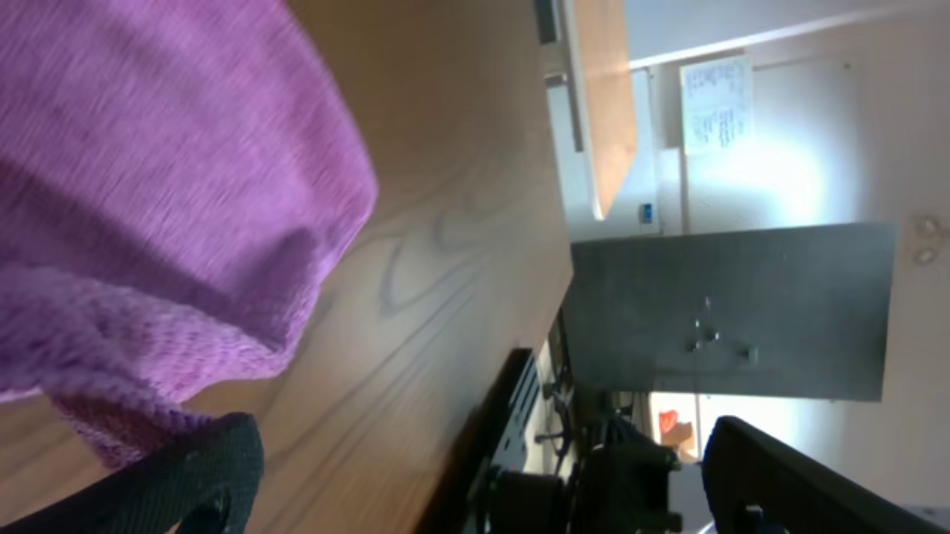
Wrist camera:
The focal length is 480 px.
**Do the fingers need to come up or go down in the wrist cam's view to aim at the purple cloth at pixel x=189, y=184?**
up

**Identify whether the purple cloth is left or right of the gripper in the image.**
left

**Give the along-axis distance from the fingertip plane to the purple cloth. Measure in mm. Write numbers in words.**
one hundred nineteen millimetres

